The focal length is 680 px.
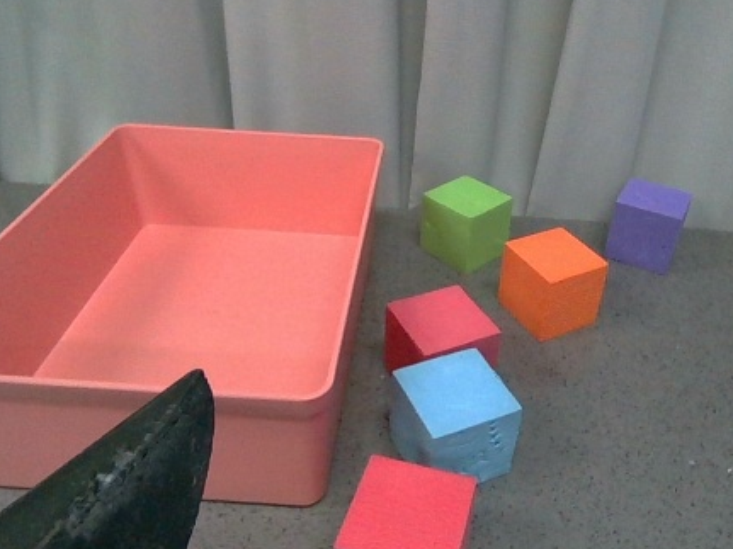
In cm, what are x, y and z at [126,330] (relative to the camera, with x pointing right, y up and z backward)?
(-18.7, -4.4, -55.1)

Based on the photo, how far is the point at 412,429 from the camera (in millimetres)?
409

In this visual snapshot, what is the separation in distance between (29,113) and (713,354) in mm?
711

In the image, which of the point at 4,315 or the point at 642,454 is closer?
the point at 642,454

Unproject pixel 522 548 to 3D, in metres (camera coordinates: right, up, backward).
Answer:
(0.091, -0.159, -0.386)

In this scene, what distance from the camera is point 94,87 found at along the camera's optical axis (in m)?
0.724

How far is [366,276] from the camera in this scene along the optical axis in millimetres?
595

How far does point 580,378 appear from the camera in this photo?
19.87 inches

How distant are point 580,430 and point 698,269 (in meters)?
0.270

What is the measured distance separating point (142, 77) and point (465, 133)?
317 millimetres

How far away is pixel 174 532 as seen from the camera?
8.9 centimetres

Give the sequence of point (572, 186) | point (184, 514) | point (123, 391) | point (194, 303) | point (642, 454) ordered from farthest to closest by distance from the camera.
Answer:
point (572, 186) → point (194, 303) → point (642, 454) → point (123, 391) → point (184, 514)

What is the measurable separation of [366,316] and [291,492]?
0.196 m

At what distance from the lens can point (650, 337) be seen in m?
0.545

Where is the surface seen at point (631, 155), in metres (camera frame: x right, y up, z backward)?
(0.263, 0.118, -0.649)

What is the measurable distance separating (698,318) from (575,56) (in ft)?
0.843

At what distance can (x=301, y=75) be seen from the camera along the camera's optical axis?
0.661 meters

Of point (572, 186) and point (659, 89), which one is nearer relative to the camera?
point (659, 89)

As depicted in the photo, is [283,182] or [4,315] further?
[283,182]

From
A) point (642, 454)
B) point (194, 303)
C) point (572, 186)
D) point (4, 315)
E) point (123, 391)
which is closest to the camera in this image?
point (123, 391)

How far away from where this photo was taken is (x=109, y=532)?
0.074 m

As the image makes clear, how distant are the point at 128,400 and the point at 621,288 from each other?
17.15 inches

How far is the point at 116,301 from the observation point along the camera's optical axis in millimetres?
582
